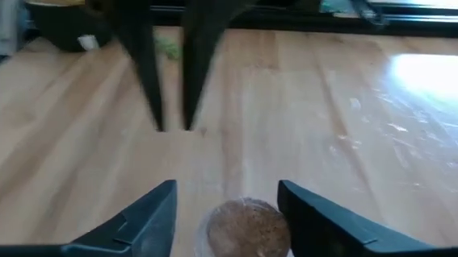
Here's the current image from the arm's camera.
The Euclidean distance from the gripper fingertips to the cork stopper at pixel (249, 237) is 0.021m.
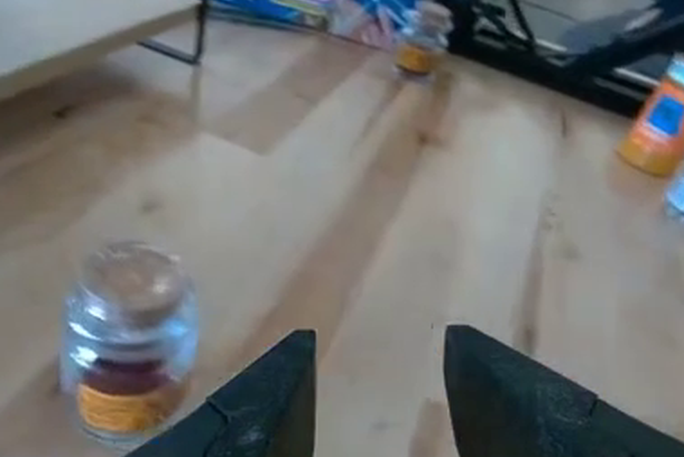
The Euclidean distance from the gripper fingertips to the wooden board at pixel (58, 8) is 0.331m.
